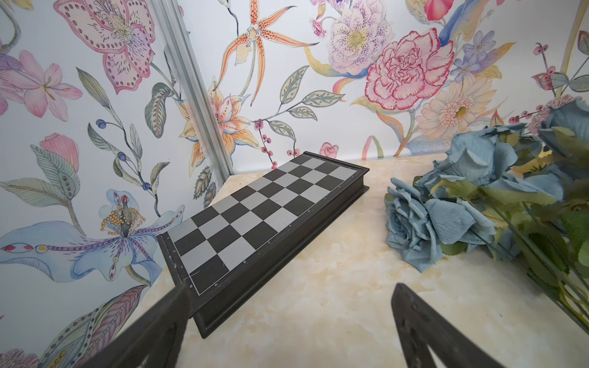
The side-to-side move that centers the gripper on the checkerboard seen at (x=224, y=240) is nine centimetres left.
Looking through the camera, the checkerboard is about twenty-seven centimetres away.
